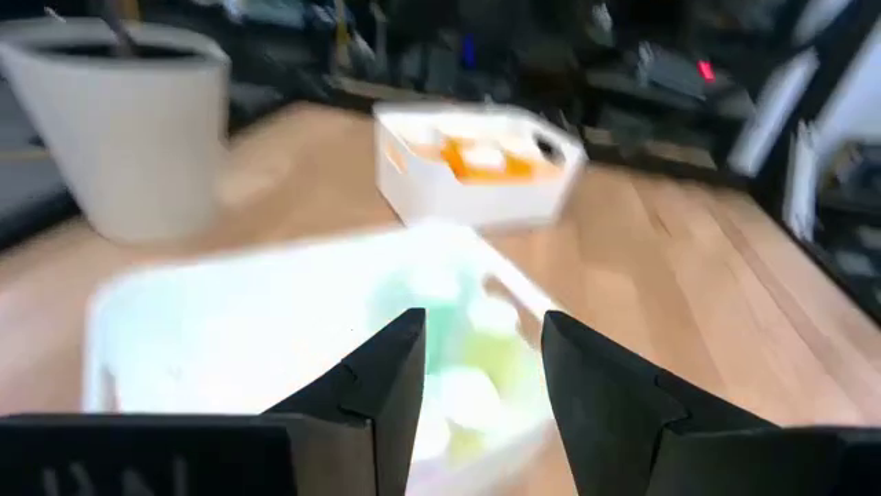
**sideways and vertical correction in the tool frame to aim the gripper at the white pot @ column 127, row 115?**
22.0 cm left, then 4.1 cm up.

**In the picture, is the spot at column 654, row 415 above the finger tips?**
No.

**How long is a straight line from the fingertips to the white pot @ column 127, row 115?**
About 30.4 cm.

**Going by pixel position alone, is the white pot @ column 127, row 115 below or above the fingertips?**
Above.

